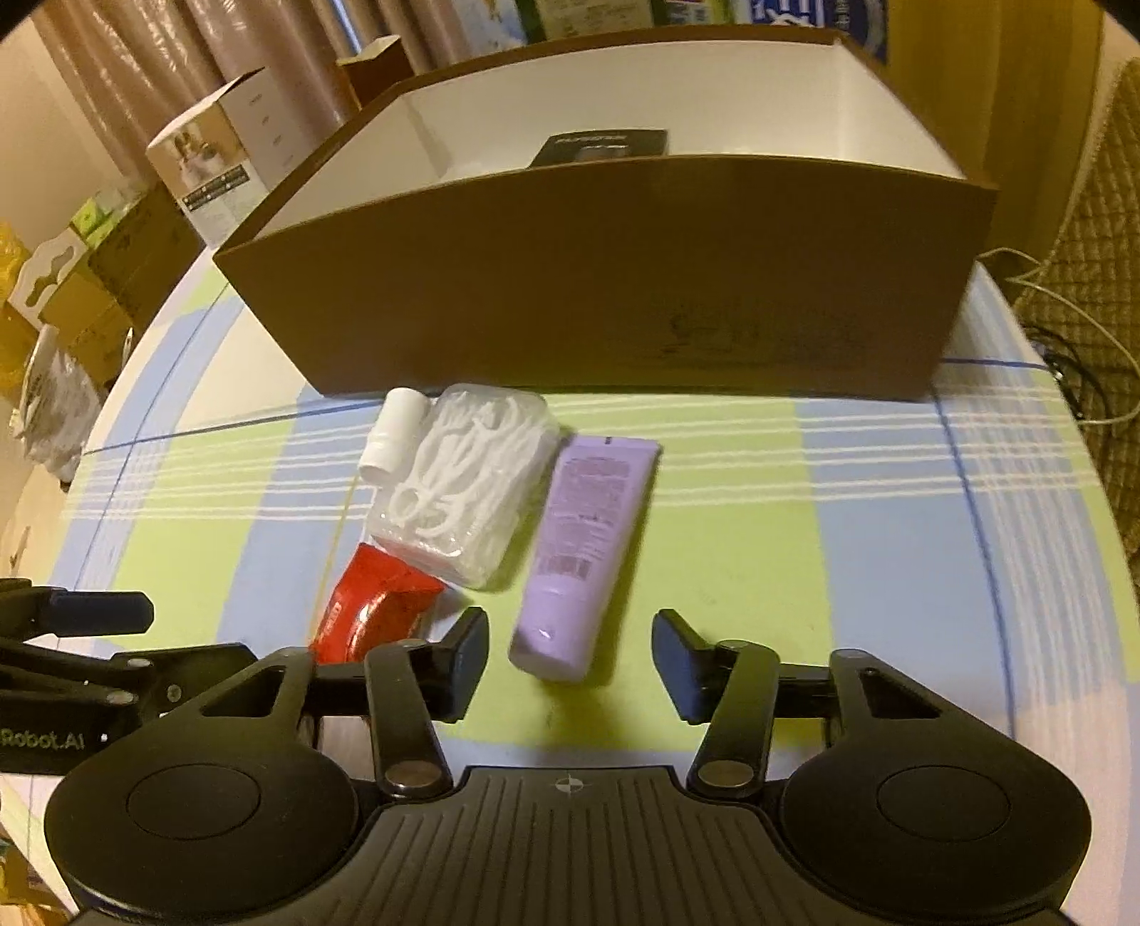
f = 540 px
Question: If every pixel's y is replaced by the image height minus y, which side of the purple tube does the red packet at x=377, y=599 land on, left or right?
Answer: Left

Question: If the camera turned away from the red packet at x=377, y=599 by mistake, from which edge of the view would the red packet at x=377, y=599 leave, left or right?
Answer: Left

